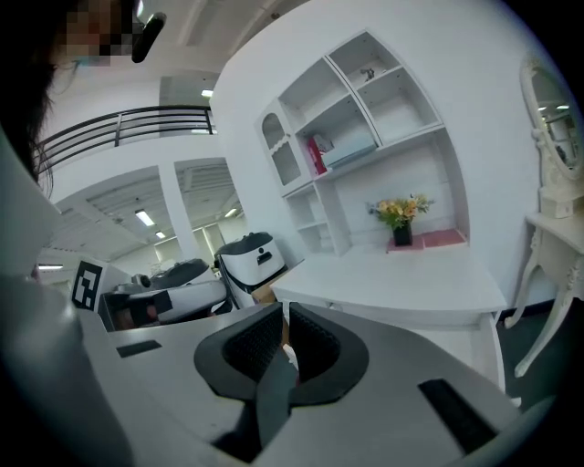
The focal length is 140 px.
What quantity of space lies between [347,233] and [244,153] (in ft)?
4.908

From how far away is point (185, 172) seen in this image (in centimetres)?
184.9

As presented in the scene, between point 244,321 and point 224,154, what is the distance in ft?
7.788

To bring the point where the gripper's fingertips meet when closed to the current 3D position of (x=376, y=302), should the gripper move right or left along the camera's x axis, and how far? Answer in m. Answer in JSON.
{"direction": "right", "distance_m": 0.289}

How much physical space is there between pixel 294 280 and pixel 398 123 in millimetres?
1090

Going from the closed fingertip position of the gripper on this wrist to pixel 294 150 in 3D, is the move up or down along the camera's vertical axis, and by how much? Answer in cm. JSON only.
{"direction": "up", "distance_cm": 57.3}

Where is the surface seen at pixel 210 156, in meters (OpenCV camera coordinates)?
(-1.172, -1.129, 1.680)

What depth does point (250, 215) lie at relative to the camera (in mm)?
1858

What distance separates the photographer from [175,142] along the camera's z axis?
4.421ft

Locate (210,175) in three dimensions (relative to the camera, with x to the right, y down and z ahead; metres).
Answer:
(-1.521, -1.105, 2.269)

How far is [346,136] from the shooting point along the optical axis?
75.0 centimetres

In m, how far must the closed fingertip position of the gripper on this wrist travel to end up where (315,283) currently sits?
0.607

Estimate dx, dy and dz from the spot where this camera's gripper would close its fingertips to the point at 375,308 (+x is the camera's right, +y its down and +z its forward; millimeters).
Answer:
(282, 190, 273)

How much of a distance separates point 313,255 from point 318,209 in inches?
14.78

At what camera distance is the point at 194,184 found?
7.623 ft

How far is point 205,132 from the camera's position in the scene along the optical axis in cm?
183.2

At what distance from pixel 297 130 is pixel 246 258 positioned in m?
1.024

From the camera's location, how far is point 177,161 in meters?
1.388

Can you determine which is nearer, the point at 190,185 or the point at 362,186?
the point at 362,186

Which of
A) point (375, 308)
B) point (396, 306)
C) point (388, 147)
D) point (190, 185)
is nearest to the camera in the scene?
point (396, 306)

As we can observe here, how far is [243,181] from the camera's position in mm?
1703

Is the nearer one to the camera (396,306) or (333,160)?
(396,306)

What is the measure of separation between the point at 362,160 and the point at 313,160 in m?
0.307

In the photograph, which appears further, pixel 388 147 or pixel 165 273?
pixel 165 273

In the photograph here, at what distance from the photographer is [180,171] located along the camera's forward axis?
165.5 centimetres

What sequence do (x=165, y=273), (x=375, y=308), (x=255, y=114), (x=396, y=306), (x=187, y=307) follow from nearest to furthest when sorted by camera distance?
(x=187, y=307) < (x=396, y=306) < (x=375, y=308) < (x=165, y=273) < (x=255, y=114)

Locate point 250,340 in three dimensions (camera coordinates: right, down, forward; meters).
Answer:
(-0.024, 0.061, 0.066)
